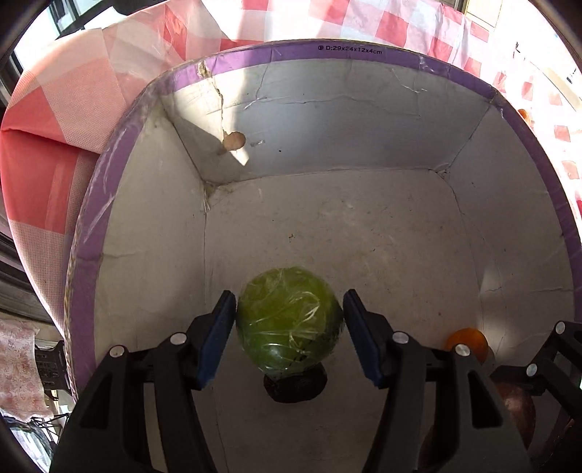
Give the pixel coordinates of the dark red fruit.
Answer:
(517,411)

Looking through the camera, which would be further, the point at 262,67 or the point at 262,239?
the point at 262,239

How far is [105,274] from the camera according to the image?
68mm

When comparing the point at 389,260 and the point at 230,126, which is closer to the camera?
the point at 230,126

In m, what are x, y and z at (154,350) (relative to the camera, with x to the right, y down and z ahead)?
(-0.051, 0.042, 0.066)

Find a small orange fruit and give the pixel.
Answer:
(469, 340)

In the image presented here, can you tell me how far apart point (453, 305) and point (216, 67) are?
24.2cm

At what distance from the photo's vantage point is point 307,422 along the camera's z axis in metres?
0.126

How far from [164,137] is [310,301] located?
0.406 ft

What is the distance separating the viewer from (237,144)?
15.8 cm

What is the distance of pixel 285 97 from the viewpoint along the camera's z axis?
0.126m

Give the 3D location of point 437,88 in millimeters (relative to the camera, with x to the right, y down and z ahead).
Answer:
(105, -108, 107)

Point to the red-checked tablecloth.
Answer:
[55,146]

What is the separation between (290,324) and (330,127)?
0.138m

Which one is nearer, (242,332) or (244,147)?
(242,332)

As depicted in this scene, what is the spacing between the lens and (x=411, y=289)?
156mm

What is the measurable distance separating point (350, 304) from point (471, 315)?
14.1 cm

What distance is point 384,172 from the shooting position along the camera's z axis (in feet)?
0.627

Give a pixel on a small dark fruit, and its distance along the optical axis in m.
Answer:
(295, 388), 0.118 m

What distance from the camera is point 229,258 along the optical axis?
0.173 metres

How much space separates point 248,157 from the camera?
0.565 feet
